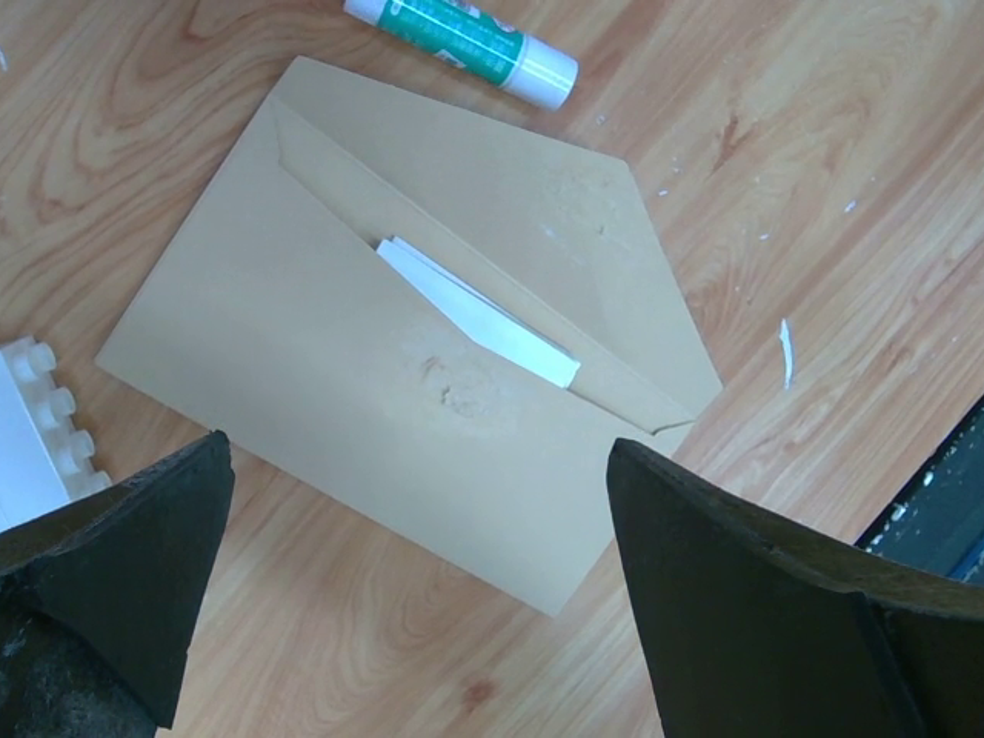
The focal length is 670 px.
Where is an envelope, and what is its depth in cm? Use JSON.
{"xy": [275, 337], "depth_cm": 24.3}
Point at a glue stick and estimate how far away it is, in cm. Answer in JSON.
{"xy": [455, 31], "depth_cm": 21.8}
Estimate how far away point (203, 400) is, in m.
0.241
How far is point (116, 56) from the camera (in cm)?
21.2
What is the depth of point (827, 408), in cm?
31.5
